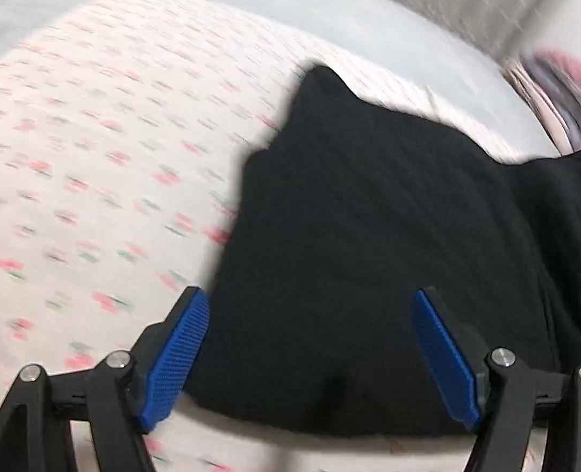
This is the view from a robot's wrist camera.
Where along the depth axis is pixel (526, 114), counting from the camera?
89.6 centimetres
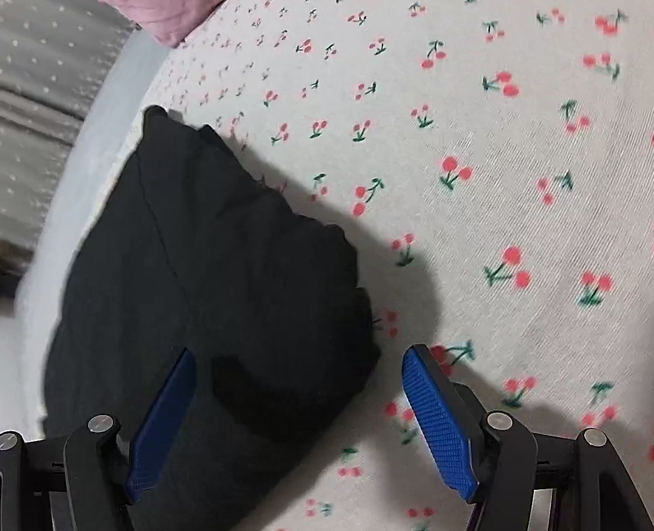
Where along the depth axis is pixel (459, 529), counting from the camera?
10.7 centimetres
